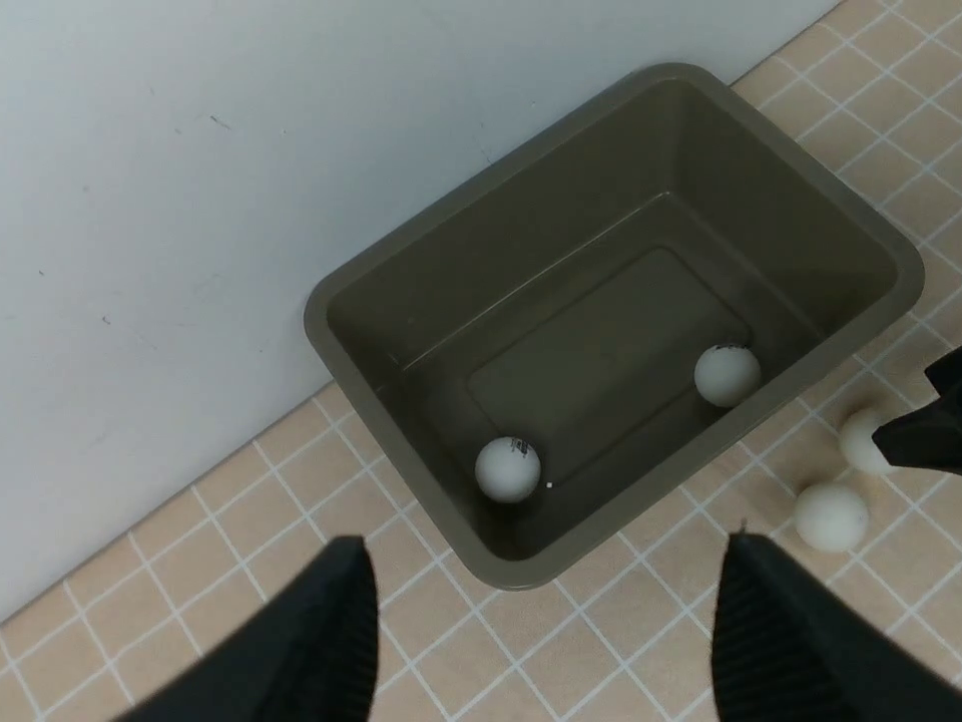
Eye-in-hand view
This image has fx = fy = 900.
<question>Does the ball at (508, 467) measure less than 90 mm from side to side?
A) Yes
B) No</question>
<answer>A</answer>
